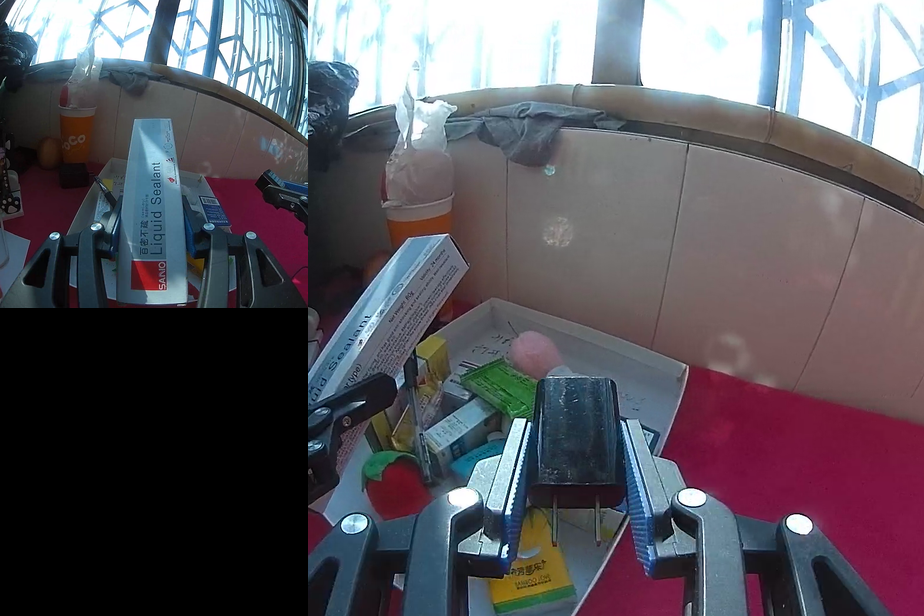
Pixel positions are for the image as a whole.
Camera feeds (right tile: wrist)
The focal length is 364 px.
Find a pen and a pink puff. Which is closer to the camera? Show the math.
Pen: pixel (416, 418), depth ≈ 26.5 cm
Pink puff: pixel (533, 353), depth ≈ 31.9 cm
Compare the depths: 26.5 < 31.9
Closer to the camera: pen
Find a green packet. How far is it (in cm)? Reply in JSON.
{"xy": [499, 383], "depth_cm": 29.6}
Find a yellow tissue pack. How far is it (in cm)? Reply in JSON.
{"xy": [533, 577], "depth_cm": 19.0}
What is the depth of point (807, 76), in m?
0.356
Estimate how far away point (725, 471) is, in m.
0.299
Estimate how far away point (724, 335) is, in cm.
39.9
